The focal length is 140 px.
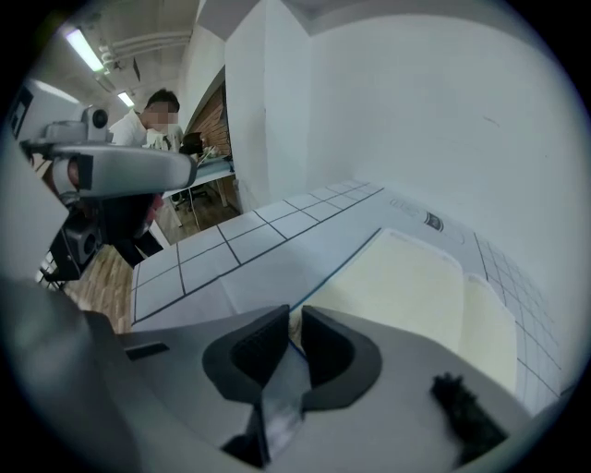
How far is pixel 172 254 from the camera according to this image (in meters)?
0.160

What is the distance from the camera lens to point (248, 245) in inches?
7.14

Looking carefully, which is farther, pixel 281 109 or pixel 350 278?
pixel 281 109

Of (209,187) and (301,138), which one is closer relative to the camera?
(301,138)

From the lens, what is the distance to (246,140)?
508 millimetres

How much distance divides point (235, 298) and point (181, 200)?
2803 mm

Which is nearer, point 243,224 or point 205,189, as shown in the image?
point 243,224

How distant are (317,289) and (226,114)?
104.8 centimetres

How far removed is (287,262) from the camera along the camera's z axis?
160 millimetres

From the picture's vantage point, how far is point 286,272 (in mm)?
149

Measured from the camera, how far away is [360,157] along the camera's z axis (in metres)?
0.394

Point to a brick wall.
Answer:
[208,115]

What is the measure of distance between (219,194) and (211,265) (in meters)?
2.365

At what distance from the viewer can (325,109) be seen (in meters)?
0.387

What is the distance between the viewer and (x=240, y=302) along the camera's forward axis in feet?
0.394

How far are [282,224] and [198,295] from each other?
0.150 meters

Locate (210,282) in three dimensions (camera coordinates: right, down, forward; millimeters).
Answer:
(-95, 50, 134)

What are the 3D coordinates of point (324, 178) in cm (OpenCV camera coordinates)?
(11.3, -23.6, 53.8)
